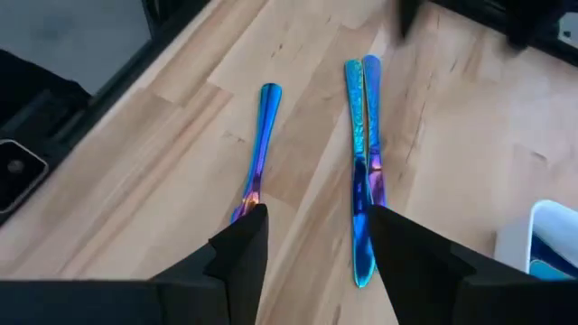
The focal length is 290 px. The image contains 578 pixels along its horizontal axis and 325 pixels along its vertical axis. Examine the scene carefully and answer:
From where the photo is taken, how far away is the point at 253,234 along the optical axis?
7.9 centimetres

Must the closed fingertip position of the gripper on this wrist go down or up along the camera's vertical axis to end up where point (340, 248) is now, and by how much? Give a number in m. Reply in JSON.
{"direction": "down", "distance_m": 0.049}

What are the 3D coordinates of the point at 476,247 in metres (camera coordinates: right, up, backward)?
(0.164, -0.073, -0.256)

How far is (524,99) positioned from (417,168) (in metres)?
0.186

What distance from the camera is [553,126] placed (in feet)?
1.091

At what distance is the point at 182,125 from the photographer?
0.844 feet

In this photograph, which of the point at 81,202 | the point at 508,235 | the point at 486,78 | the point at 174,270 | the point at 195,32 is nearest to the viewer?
the point at 174,270

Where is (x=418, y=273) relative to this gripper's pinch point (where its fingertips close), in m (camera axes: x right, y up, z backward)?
(0.022, -0.009, 0.037)

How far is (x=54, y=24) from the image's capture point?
50.09 inches

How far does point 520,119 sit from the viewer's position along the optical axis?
0.329 metres

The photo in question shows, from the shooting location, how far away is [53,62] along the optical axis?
1194 mm

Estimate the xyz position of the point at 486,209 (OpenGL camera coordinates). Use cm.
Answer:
(18.5, -4.3, -27.3)

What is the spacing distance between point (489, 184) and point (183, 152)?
11.40 inches

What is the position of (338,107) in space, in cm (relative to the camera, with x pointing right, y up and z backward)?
(4.8, 5.7, -29.3)

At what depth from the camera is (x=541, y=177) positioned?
30.0 centimetres

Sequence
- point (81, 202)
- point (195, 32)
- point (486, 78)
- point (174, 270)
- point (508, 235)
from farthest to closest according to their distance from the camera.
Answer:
point (486, 78) > point (195, 32) > point (508, 235) > point (81, 202) > point (174, 270)

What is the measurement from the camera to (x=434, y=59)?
0.346 metres

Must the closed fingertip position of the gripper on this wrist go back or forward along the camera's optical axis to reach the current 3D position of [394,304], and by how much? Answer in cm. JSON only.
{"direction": "back", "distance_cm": 2.2}

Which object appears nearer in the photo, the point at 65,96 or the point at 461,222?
the point at 65,96

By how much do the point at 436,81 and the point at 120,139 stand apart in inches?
12.95

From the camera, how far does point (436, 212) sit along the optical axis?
0.263 meters

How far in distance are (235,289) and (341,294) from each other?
0.593 ft

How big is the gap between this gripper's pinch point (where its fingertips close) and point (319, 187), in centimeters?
14.6

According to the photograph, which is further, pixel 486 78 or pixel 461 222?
pixel 486 78

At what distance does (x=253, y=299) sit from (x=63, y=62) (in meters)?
1.527

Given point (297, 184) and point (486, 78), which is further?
point (486, 78)

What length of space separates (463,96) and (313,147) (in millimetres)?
195
